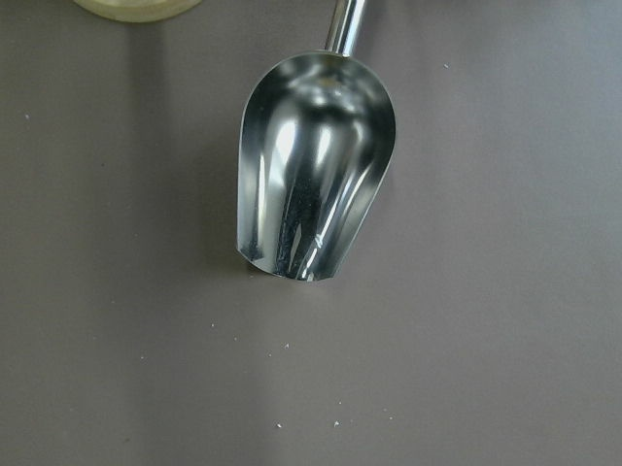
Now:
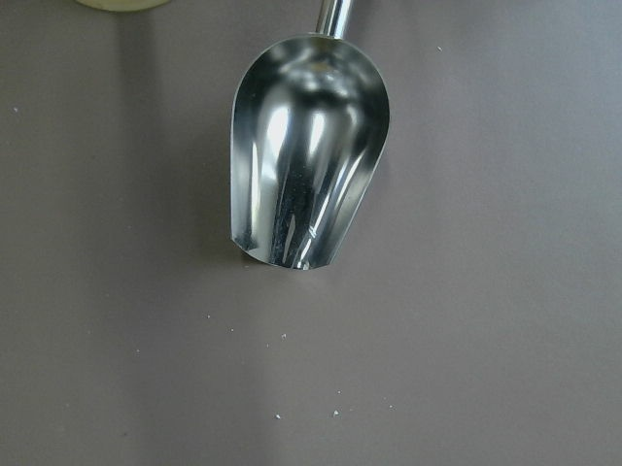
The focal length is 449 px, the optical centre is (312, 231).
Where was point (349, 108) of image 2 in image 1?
[356, 123]
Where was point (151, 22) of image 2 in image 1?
[162, 34]
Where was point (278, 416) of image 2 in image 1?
[279, 425]
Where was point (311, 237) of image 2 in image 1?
[317, 247]
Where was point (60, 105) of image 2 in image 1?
[71, 113]
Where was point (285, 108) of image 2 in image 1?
[293, 122]
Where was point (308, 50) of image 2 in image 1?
[317, 67]
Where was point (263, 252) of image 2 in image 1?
[268, 263]
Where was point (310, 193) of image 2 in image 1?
[316, 206]
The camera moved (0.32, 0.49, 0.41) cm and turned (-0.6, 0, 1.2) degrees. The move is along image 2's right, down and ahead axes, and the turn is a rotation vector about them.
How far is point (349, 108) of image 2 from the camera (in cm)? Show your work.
Same point in image 1: (356, 123)
Lens distortion: small
With the camera's turn undone = (356, 123) rotated by (0.6, 0, -1.2) degrees = (354, 117)
Shift in y = 117 - 108 = 9 px, too small to triangulate
Estimated depth ~ 28.4 cm
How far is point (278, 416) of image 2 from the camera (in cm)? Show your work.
Same point in image 1: (279, 425)
Lens distortion: small
With the camera's turn undone = (279, 425) rotated by (0.6, 0, -1.2) degrees = (283, 420)
Shift in x = 283 - 278 = 5 px, too small to triangulate
Estimated depth ~ 30.9 cm
